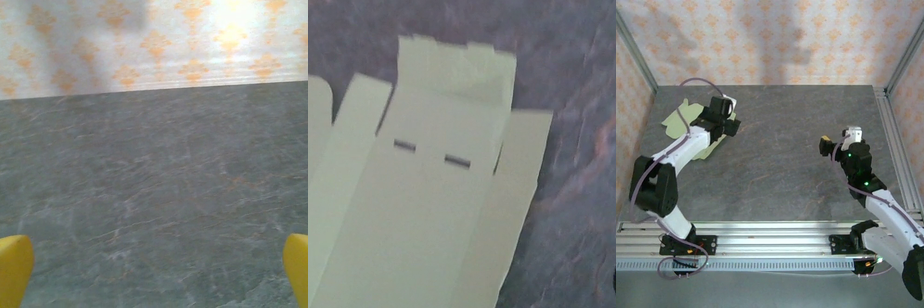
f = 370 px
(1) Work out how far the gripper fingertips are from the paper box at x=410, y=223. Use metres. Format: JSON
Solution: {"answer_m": 0.171}
